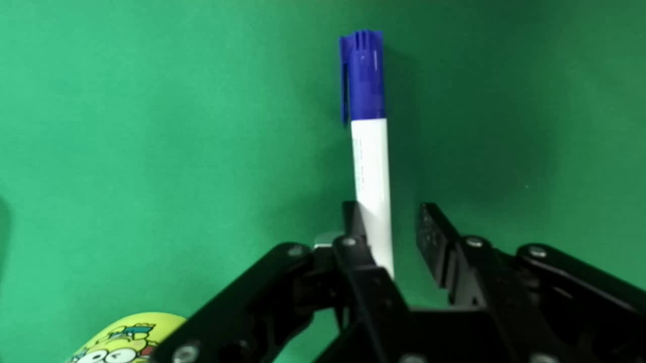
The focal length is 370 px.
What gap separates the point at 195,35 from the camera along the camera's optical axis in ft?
0.55

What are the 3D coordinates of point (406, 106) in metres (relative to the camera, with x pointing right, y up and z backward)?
(0.037, 0.036, -0.171)

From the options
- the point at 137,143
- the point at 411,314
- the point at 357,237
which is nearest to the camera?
the point at 411,314

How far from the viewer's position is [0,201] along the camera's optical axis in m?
0.18

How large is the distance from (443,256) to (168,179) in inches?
5.04

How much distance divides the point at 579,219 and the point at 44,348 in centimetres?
27.3

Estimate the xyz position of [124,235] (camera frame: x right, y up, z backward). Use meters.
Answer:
(-0.098, -0.025, -0.180)

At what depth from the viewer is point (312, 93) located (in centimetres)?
17.0

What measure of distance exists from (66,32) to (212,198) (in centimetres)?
9.9

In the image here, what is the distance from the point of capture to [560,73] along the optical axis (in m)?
0.17

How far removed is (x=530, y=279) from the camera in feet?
0.38

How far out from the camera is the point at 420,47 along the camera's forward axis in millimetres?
167

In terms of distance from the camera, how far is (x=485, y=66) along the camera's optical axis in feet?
0.55

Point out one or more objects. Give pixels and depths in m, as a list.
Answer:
- mug (120, 343): 0.160 m
- blue marker (371, 157): 0.157 m

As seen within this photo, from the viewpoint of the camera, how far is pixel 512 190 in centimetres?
17.5

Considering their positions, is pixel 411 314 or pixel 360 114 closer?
pixel 411 314

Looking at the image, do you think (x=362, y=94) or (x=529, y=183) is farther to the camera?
(x=529, y=183)

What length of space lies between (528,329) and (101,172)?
7.18 inches
